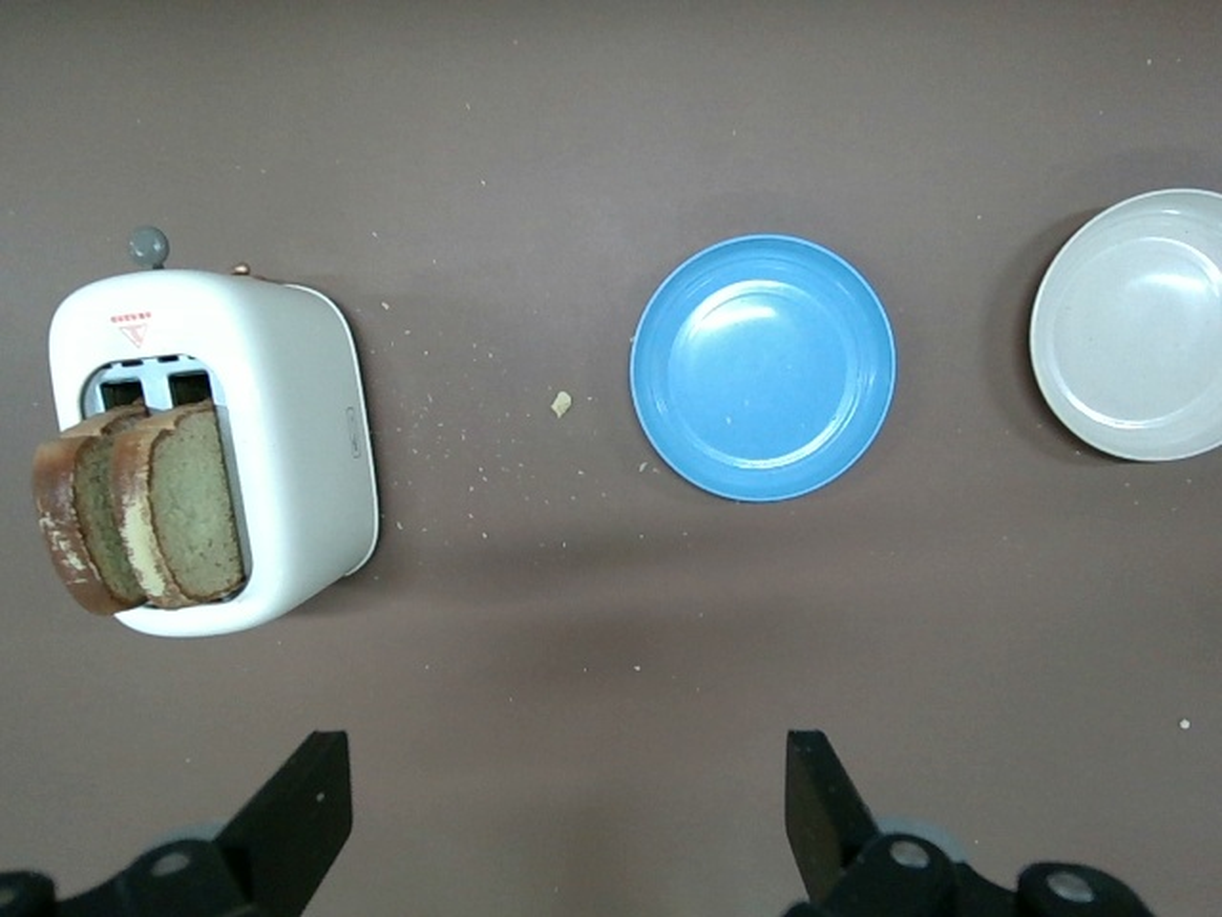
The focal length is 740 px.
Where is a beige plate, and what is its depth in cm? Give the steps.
Position in the image: (1138, 325)
Edges: (1125, 201), (1125, 459)
Apparent size = 459 − 201 = 258 px
True size ≈ 19.3 cm
Distance from the camera = focal length × true size ÷ apparent size = 740 × 19.3 ÷ 258 = 55.4 cm
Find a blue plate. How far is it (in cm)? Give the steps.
Position in the image: (766, 369)
Edges: (763, 235), (763, 501)
Apparent size = 501 − 235 = 266 px
True size ≈ 20.1 cm
Distance from the camera = focal length × true size ÷ apparent size = 740 × 20.1 ÷ 266 = 55.9 cm
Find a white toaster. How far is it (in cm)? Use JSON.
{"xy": [285, 459], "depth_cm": 45.0}
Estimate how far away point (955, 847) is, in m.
0.63
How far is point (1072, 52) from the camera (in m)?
0.54
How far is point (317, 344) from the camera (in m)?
0.51
